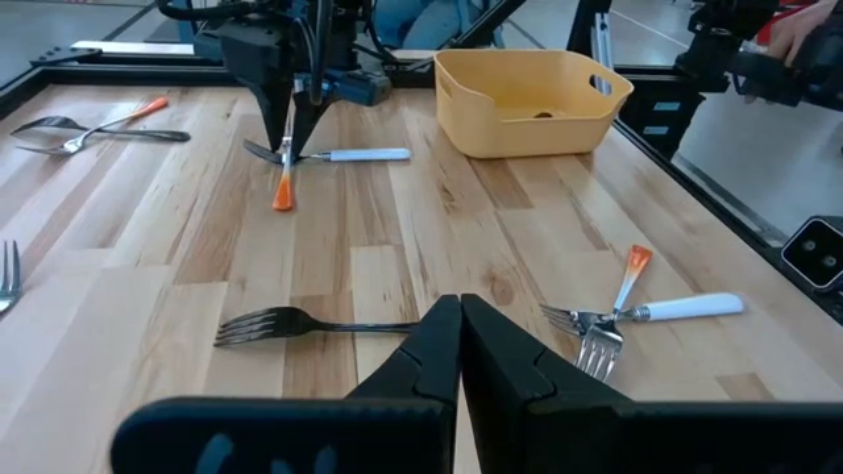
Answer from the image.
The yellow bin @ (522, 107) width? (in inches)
7.8 in
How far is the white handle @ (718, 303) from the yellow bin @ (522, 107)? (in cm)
35.4 cm
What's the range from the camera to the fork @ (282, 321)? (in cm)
27.1 cm
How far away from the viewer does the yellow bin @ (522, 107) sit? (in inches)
22.6 in
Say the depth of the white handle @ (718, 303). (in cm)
31.8 cm
